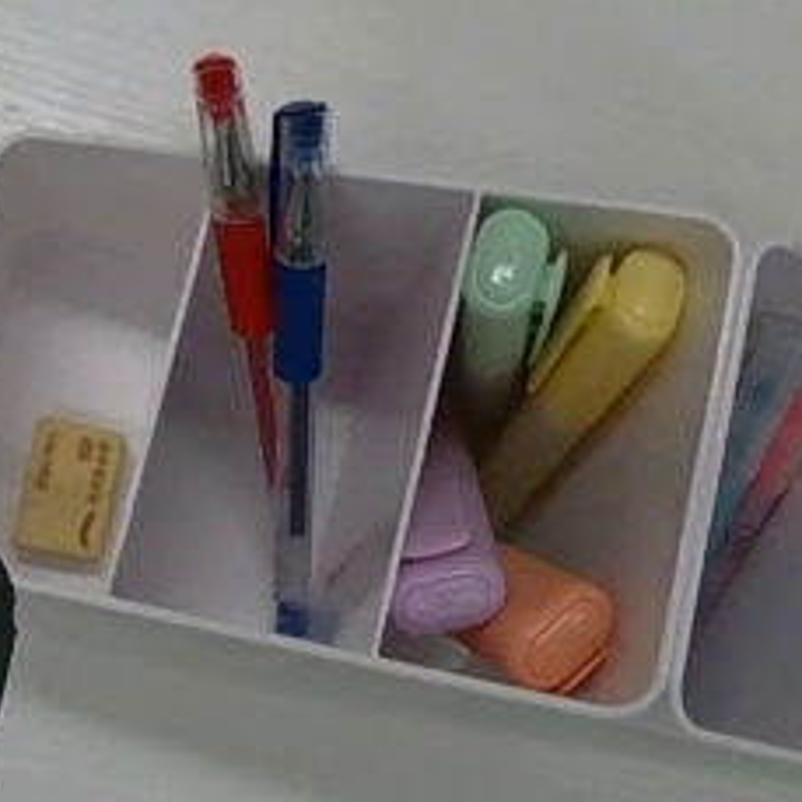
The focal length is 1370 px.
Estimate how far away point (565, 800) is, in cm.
36.7
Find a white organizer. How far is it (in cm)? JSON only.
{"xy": [85, 302], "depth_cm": 35.3}
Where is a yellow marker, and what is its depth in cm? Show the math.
Location: (625, 313)
Opposite edges: (537, 362), (611, 409)
Apparent span = √((611 - 537)² + (409 - 362)²) = 88 px
Physical span ≈ 1.8 cm
Depth = focal length × physical span / apparent span = 1370 × 1.8 / 88 = 28.0 cm
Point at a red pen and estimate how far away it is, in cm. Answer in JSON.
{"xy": [236, 180], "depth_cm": 26.7}
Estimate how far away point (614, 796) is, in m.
0.37
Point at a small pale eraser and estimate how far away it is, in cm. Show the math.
Location: (71, 481)
Opposite edges: (56, 553), (83, 426)
Apparent span = √((83 - 56)² + (553 - 426)²) = 130 px
Physical span ≈ 3.1 cm
Depth = focal length × physical span / apparent span = 1370 × 3.1 / 130 = 32.7 cm
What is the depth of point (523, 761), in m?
0.37
